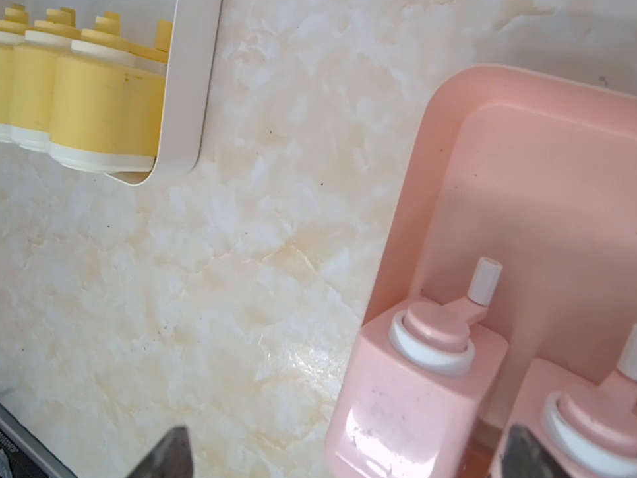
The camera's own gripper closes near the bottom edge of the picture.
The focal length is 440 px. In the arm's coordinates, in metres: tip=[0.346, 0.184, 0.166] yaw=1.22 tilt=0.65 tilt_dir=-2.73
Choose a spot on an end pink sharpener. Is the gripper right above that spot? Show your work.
End pink sharpener: at (424, 364)
Going straight down, the gripper lands at: (453, 346)
Offset right in the picture ≈ -0.009 m
Offset up in the picture ≈ -0.005 m
Picture right, in the arm's axes = (cos(yaw), sin(yaw)) = (cos(1.22), sin(1.22)) = (0.344, 0.939)
Picture up, in the arm's axes = (-sin(yaw), cos(yaw)) = (-0.939, 0.344)
Move = offset right × picture right + offset up × picture up = -0.009 × (0.344, 0.939) + (-0.005) × (-0.939, 0.344) = (0.002, -0.010) m
Goal = tip + move = (0.346, 0.184) + (0.002, -0.010) = (0.348, 0.174) m
Distance to move = √(0.002² + (-0.010)²) = 0.010 m
Lined up (within 0.02 m)? 0.010 < 0.02, so yes
